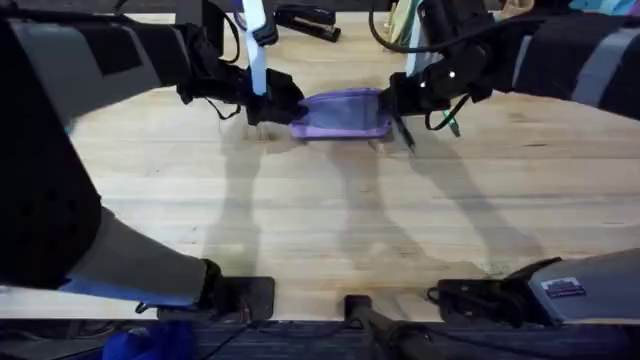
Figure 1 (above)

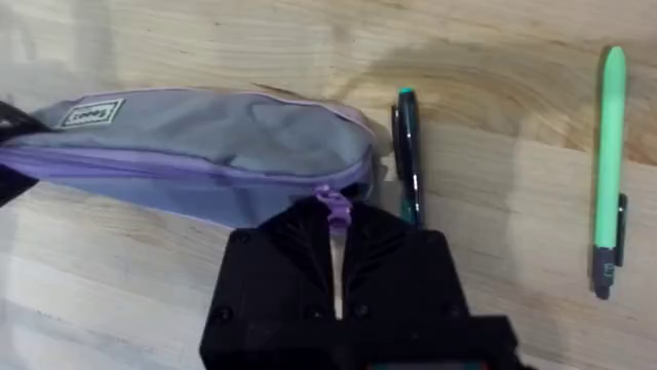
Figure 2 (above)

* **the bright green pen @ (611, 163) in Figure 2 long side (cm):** 14.8
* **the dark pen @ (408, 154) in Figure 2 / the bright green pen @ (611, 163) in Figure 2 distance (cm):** 11.4
